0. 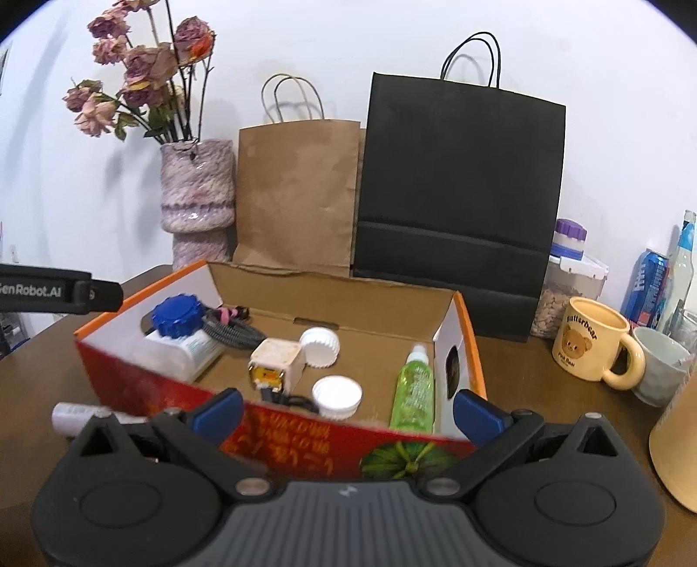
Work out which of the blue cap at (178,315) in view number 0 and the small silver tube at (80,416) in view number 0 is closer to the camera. small silver tube
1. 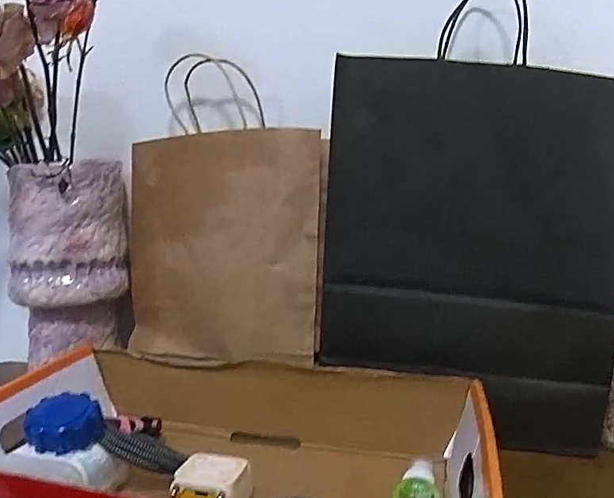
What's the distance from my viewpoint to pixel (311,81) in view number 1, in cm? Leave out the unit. 61.0
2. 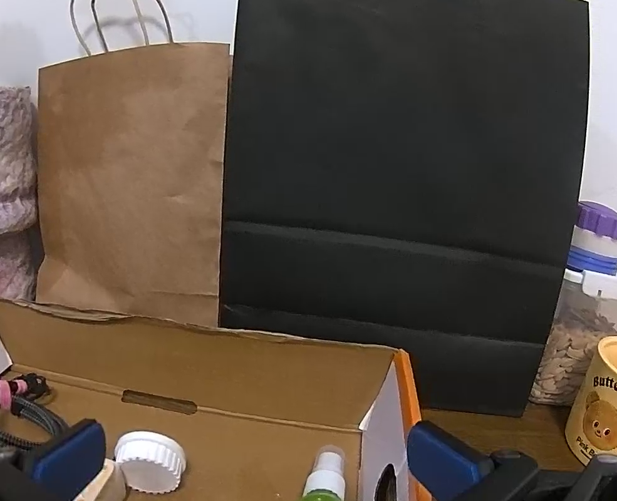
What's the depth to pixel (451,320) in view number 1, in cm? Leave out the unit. 48.1
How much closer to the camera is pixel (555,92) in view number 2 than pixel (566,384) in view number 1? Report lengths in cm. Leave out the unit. 17.9
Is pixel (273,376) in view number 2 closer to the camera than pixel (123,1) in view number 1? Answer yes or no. yes
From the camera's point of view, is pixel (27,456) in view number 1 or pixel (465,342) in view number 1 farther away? pixel (465,342) in view number 1
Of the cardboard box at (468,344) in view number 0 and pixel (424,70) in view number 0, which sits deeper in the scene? pixel (424,70) in view number 0
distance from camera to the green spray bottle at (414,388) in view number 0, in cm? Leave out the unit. 25.7
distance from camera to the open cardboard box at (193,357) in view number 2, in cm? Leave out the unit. 30.4
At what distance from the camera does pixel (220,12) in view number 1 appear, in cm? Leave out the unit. 62.5
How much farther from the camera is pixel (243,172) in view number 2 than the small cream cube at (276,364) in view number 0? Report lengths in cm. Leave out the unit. 5.3
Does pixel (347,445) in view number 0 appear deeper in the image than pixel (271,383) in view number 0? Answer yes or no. no
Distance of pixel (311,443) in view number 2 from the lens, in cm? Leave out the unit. 29.2
